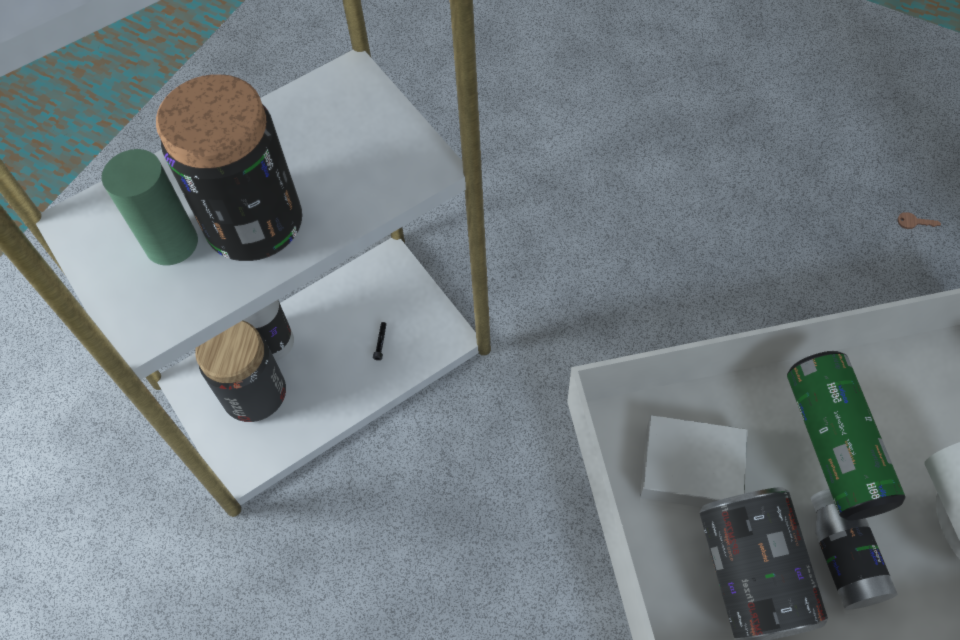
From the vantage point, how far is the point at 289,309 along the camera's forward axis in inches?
37.52

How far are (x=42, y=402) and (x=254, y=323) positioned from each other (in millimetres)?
244

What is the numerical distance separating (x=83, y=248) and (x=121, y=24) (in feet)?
5.84

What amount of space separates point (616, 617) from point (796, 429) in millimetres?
243

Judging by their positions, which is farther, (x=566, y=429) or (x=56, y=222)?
(x=566, y=429)

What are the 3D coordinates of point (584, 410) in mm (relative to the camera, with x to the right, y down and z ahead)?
(89, 77, 825)

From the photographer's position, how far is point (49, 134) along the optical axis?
208.8 cm

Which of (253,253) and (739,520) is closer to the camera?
(253,253)

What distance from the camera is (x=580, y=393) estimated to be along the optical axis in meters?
0.83

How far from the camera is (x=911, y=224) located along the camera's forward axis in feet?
3.25

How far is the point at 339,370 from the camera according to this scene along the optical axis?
0.92m

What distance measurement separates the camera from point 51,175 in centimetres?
203.4

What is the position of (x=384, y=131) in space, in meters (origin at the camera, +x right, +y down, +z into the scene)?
(-0.071, -0.140, 0.717)

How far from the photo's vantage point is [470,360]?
3.071 feet

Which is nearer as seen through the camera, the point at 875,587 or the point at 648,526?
the point at 875,587

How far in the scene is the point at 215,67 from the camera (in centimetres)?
113.2

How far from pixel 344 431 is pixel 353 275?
0.17m
